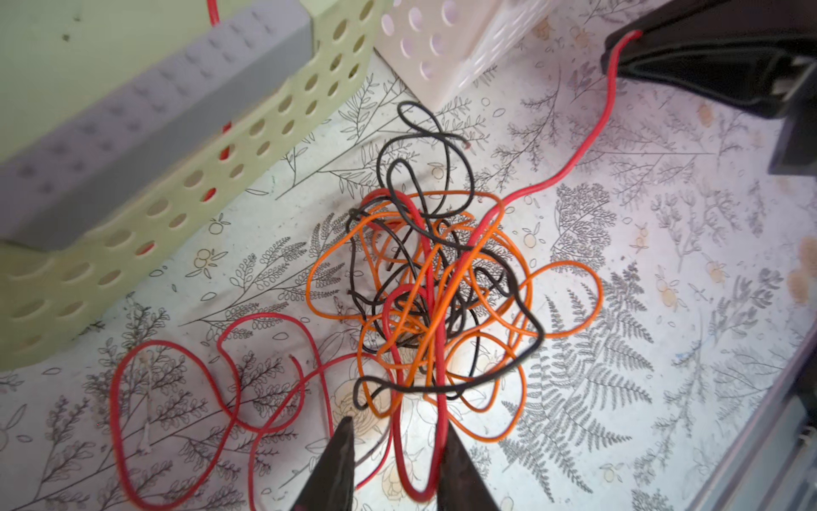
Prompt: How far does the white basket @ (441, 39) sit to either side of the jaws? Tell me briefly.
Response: Around 2.3 centimeters right.

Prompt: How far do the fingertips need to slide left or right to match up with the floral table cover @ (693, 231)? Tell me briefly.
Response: Should be 23.9 centimeters right.

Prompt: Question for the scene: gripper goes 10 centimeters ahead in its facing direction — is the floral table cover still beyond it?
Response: Yes.

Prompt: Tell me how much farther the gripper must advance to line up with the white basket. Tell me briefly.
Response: Estimated 10.3 centimeters.

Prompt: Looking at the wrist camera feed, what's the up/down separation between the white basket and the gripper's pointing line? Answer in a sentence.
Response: Offset is 11.7 centimeters up.

